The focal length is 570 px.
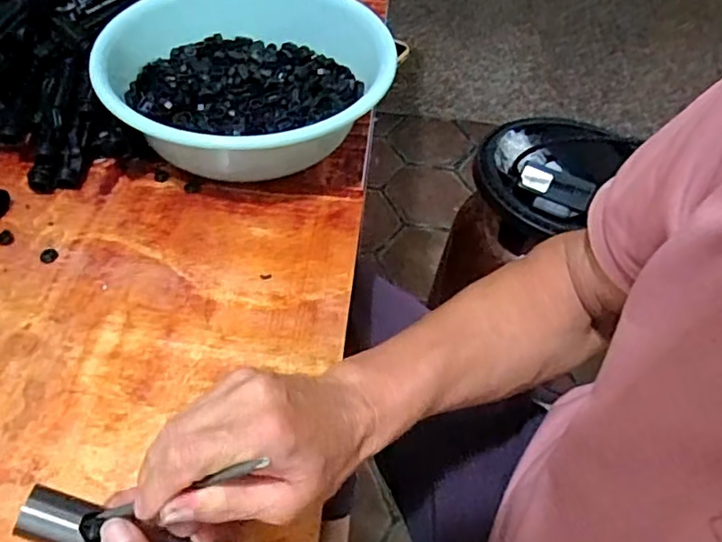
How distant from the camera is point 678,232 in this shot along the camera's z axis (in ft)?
0.998

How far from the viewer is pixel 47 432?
390 mm

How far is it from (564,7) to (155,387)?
223.3cm

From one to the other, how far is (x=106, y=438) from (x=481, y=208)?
561 mm

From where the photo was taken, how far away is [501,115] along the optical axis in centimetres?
174.6

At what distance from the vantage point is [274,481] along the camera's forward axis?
294mm

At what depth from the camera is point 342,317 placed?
1.574ft

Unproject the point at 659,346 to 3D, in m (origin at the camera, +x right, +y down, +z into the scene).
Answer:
(0.146, 0.035, 0.315)

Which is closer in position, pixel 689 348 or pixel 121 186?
pixel 689 348

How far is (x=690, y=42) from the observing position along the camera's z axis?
2.041 m

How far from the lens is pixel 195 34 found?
24.55 inches

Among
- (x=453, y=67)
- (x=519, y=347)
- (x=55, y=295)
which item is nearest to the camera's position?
(x=519, y=347)

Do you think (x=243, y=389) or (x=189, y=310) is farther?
(x=189, y=310)

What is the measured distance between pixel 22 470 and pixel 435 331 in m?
0.295

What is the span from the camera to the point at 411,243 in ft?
4.566

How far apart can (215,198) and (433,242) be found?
91.1 cm

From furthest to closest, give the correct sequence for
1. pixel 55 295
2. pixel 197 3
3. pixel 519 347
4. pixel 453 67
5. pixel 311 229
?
pixel 453 67 → pixel 197 3 → pixel 311 229 → pixel 55 295 → pixel 519 347

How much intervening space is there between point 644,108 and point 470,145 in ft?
1.800

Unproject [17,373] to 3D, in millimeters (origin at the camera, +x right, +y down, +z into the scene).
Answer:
(-262, 78, 411)

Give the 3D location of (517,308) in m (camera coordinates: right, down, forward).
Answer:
(0.105, 0.024, 0.417)

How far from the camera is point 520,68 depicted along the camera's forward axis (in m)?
1.881

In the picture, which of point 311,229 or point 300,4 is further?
point 300,4

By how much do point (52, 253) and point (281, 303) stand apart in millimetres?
211
